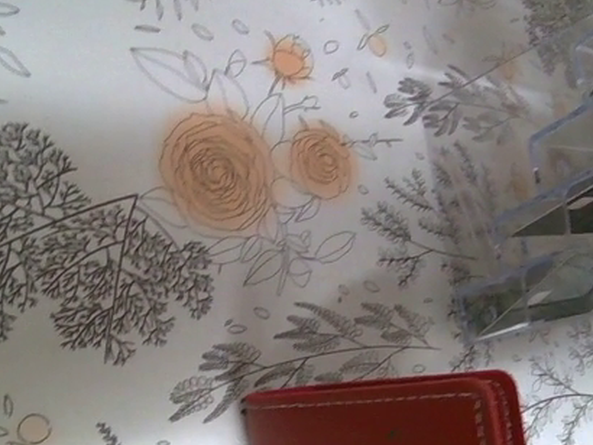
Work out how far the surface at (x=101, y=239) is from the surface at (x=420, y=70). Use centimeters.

15.9 cm

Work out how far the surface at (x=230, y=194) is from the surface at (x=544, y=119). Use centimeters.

19.8 cm

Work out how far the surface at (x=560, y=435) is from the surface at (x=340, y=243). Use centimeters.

14.5 cm

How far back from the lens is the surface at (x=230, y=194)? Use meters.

0.182 m

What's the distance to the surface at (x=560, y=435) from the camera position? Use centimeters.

24.8 cm

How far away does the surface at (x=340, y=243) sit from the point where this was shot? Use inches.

8.0 in

